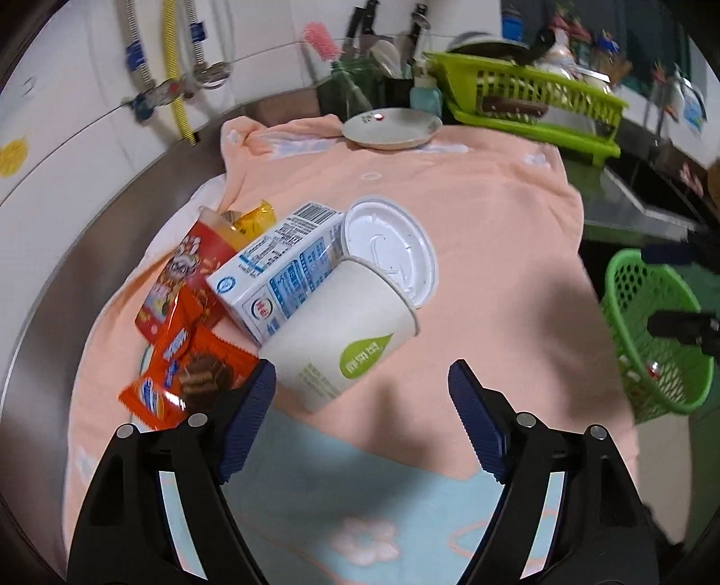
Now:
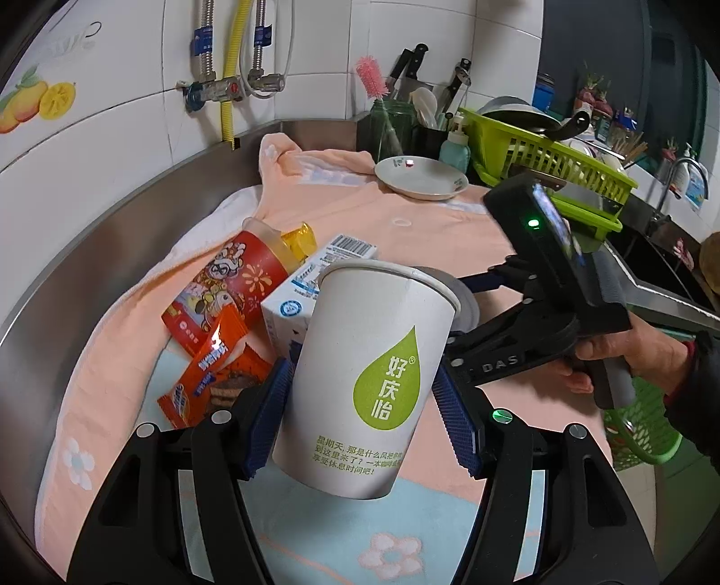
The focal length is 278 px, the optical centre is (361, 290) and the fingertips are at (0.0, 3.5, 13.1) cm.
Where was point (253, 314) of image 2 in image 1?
[217, 307]
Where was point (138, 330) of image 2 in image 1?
[122, 336]
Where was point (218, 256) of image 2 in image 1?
[176, 253]
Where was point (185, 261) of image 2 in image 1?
[156, 262]
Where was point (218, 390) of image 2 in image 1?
[186, 378]
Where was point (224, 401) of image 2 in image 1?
[193, 387]
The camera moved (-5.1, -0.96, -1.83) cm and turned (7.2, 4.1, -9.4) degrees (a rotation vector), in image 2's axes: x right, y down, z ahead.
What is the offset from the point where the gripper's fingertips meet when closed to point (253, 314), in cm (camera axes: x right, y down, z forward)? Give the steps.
Match in image 1: (217, 307)
Lens distortion: too large to triangulate
Depth by eye ≈ 20.6 cm
Right of the camera ≈ -8.5 cm
Down from the camera ≈ 1.9 cm
Offset = (right, down, depth) - fingertips = (-8.5, 1.9, 20.6) - (0.0, 3.5, 13.1) = (-8.5, -1.6, 7.5) cm
Would closing now pinch that exact spot? no
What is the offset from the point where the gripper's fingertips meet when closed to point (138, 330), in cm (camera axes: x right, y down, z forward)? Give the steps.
Match in image 1: (122, 336)
Lens distortion: too large to triangulate
Depth by eye ≈ 20.1 cm
Right of the camera ≈ -21.5 cm
Down from the camera ≈ 3.9 cm
Offset = (right, down, depth) - fingertips = (-21.5, 3.9, 20.1) - (0.0, 3.5, 13.1) = (-21.5, 0.4, 7.0) cm
Would closing now pinch that exact spot? no
